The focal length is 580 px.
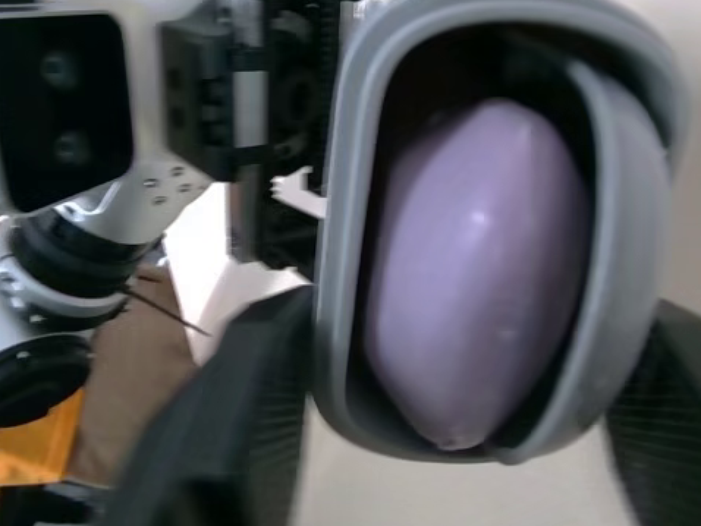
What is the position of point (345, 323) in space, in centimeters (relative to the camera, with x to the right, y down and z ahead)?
(0.0, 0.8, 7.3)

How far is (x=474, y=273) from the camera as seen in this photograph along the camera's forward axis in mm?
60

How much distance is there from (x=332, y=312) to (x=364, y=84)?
0.091 feet

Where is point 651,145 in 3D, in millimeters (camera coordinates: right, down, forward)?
(34, -13, 62)

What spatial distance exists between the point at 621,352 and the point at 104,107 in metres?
0.130

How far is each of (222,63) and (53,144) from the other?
42 mm

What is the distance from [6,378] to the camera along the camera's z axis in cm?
29.4

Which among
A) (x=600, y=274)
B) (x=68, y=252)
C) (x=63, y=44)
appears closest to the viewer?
(x=600, y=274)

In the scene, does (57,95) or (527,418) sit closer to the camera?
(527,418)

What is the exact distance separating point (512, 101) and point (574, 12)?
0.042ft

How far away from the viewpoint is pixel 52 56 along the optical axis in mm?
129

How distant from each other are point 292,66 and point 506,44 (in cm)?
9.4

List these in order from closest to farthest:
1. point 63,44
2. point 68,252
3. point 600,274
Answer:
point 600,274, point 63,44, point 68,252

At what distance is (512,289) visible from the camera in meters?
0.059

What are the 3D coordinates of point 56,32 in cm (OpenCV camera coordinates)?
(-6.3, -5.0, 12.8)

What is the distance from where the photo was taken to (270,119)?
0.499 ft

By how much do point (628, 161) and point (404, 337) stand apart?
0.103ft

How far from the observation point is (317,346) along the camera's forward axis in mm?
77

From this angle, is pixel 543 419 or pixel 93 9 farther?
pixel 93 9

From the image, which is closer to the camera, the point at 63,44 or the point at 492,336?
the point at 492,336

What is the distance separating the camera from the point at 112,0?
0.146 meters

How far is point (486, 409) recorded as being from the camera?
2.57 inches

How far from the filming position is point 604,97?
0.197ft
